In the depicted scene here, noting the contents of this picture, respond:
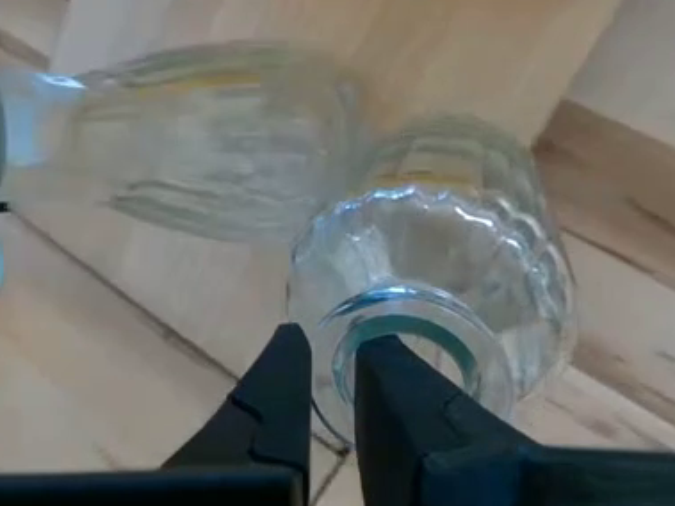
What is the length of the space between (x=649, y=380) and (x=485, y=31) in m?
0.145

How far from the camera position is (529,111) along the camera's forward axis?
0.628 ft

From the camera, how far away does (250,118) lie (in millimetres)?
198

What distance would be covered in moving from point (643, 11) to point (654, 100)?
3.2 cm

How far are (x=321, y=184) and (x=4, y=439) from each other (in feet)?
1.001

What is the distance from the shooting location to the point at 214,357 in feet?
0.800

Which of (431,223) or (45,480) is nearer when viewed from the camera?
(45,480)

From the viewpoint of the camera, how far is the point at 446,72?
0.646ft

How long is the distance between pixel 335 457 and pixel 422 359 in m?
0.022

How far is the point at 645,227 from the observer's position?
227 mm

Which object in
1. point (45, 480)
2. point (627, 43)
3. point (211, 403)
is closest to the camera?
point (45, 480)

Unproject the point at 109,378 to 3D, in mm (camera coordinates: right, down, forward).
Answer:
(-133, 73, 322)

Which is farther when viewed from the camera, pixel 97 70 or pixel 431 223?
pixel 97 70

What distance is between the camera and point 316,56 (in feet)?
0.687

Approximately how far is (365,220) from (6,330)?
32.7 cm

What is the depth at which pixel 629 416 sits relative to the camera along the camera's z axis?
238 mm

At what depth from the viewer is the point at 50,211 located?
0.261 metres

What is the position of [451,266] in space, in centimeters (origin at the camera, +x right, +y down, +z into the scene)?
(2.0, 0.2, 10.6)

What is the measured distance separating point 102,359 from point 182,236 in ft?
0.425

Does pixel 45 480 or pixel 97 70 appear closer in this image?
pixel 45 480

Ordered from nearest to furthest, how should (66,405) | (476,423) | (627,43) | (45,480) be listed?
(45,480) < (476,423) < (627,43) < (66,405)

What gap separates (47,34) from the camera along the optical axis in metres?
0.303

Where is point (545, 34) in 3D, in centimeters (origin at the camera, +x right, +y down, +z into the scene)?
(6.4, -6.8, 18.7)
